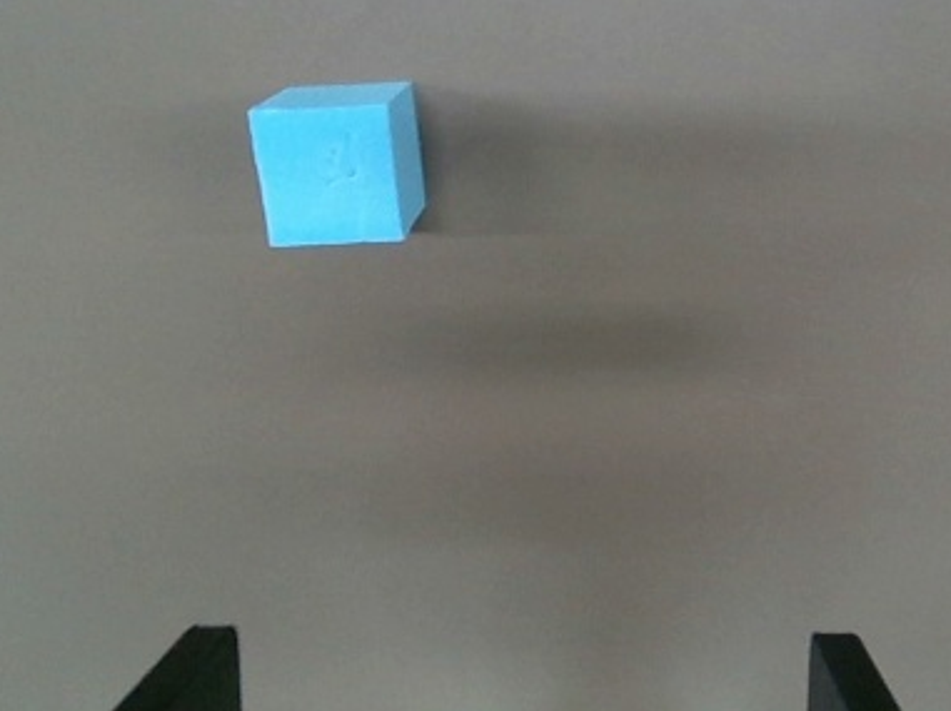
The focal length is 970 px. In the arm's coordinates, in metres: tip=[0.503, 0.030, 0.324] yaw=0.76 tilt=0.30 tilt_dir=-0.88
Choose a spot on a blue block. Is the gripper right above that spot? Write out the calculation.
Blue block: at (335, 148)
Where the gripper would land: (580, 166)
Error right in the picture ≈ -0.102 m
Error up in the picture ≈ 0.022 m
Picture right, in the arm's axes = (cos(yaw), sin(yaw)) = (cos(0.76), sin(0.76)) = (0.725, 0.689)
Picture up, in the arm's axes = (-sin(yaw), cos(yaw)) = (-0.689, 0.725)
Move = error right * picture right + error up * picture up = -0.102 * (0.725, 0.689) + 0.022 * (-0.689, 0.725) = (-0.089, -0.054) m
Target = tip + move = (0.503, 0.030) + (-0.089, -0.054) = (0.414, -0.024) m
Distance to move = sqrt((-0.089)^2 + (-0.054)^2) = 0.104 m
Lined up (within 0.02 m)? 0.104 >= 0.02, so no
